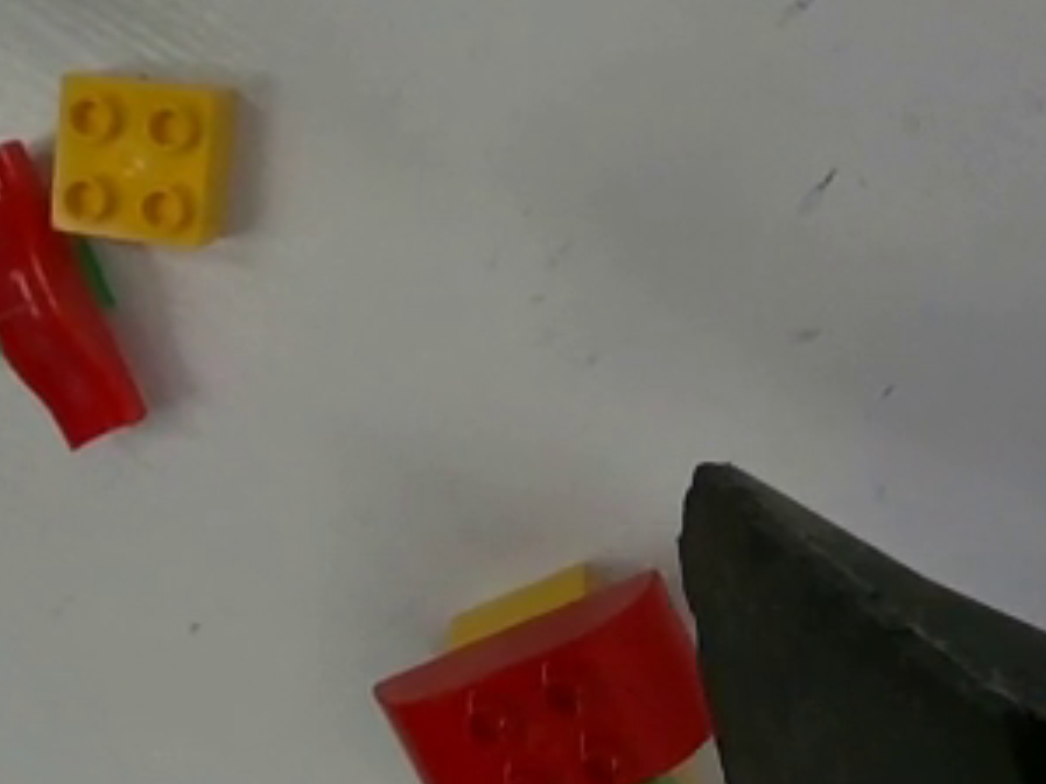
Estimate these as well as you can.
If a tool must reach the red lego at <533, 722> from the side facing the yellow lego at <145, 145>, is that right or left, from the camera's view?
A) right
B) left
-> B)
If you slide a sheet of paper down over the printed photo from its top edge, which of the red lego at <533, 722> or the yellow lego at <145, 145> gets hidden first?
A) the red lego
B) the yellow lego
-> B)
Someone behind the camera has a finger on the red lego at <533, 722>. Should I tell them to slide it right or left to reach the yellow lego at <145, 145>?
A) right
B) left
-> B)
